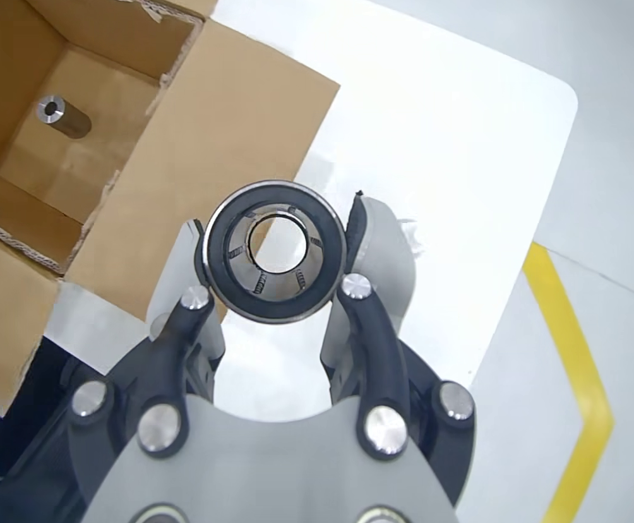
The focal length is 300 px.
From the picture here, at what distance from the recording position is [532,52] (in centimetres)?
103.4

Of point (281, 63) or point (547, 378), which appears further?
point (547, 378)

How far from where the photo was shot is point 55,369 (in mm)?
626

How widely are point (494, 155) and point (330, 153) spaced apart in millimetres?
204

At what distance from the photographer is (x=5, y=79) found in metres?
0.299

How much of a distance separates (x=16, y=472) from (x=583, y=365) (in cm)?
151.3

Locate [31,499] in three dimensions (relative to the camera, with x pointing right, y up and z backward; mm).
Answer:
(-571, -490, -555)

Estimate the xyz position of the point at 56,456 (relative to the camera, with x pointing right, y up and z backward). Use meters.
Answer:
(-0.562, -0.429, -0.614)

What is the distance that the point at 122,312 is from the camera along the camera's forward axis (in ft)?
1.178

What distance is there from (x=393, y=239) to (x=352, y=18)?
1.368ft

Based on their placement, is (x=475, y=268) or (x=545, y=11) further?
(x=545, y=11)

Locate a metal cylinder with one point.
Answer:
(64, 117)

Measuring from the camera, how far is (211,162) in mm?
209

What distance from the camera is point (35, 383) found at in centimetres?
60.0

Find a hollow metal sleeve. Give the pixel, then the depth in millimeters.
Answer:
(274,251), 366 millimeters

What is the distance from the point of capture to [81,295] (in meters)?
0.357

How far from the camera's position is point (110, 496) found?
5.1 cm

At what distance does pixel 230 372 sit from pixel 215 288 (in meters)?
0.294

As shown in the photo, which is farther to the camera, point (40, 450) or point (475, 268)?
point (40, 450)
